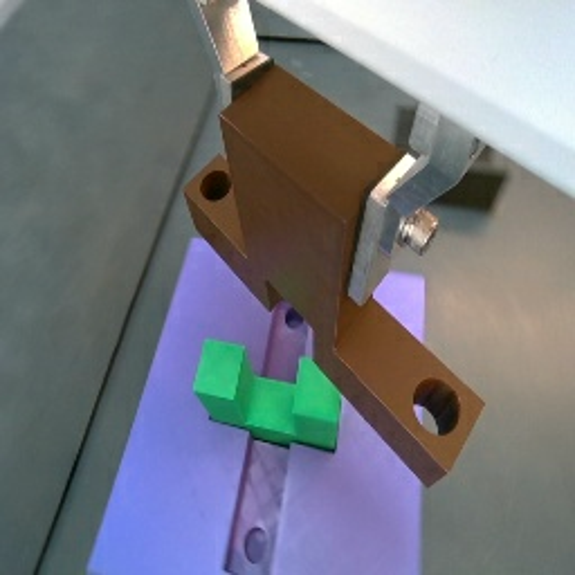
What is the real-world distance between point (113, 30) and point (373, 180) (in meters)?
0.45

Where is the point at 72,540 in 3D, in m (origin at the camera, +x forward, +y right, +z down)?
(0.312, -0.186, 0.168)

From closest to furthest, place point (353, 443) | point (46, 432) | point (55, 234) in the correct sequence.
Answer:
point (353, 443)
point (46, 432)
point (55, 234)

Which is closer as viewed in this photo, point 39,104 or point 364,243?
point 364,243

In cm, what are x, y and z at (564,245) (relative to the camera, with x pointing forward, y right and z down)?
(38.2, 31.1, -3.6)

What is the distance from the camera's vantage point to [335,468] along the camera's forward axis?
266 mm

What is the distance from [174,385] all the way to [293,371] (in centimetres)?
10.5

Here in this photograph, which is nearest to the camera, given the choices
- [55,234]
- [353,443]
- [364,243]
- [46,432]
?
[364,243]

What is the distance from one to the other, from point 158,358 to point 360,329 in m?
0.20

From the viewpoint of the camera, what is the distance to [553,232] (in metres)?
0.39

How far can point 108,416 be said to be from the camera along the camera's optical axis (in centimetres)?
35.4

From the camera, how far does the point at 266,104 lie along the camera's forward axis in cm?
14.4

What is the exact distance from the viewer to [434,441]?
0.16 metres

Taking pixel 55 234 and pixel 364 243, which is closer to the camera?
pixel 364 243

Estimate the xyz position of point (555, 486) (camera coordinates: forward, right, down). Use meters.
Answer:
(0.293, 0.231, 0.124)

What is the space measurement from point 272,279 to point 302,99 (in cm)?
7.5

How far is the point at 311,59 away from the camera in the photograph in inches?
21.77

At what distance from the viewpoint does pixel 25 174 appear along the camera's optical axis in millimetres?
340

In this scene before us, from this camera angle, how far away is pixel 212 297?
0.33m

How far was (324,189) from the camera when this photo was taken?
12.2 centimetres

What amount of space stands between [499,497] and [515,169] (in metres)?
0.30

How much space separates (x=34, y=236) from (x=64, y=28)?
18.6cm

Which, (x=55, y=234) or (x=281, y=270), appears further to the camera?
(x=55, y=234)
